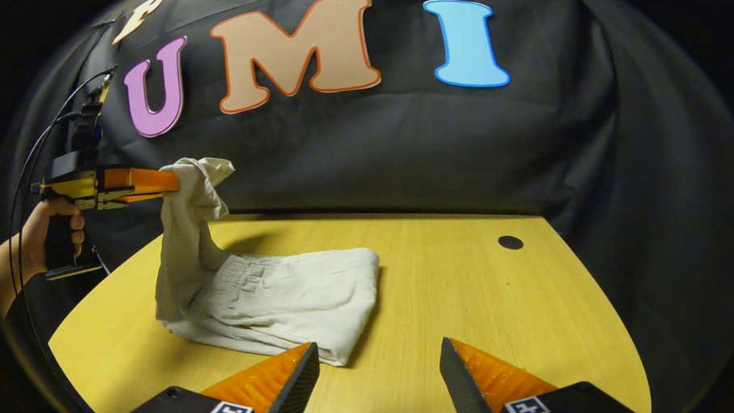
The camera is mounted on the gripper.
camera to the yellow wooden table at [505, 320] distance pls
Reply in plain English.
About 11.5 inches.
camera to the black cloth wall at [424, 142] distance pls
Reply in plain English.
About 21.4 inches.
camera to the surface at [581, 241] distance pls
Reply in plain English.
About 20.3 inches.
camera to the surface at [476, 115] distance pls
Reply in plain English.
About 19.5 inches.
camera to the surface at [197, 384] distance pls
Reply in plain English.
About 8.1 inches.
